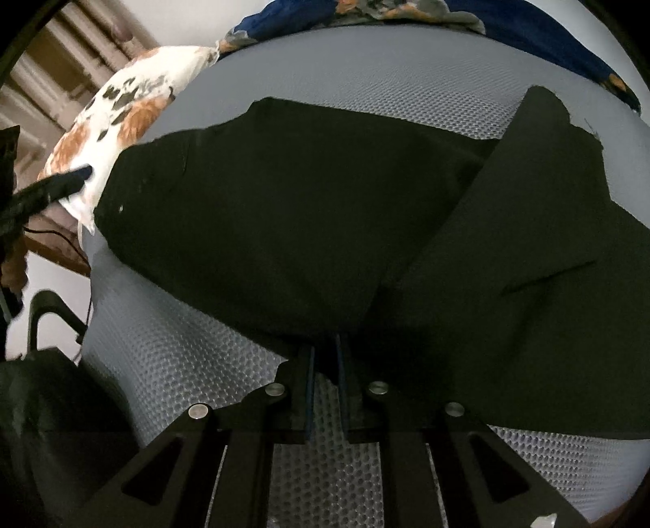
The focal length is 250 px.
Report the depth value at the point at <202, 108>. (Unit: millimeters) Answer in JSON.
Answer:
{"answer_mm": 338}
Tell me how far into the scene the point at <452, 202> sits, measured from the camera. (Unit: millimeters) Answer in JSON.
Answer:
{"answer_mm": 135}
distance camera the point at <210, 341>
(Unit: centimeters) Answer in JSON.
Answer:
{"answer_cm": 16.3}
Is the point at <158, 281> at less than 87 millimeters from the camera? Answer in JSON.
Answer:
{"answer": false}
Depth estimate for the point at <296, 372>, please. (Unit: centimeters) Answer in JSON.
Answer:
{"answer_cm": 9.5}
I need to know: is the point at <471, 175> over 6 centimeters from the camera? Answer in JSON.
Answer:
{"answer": true}
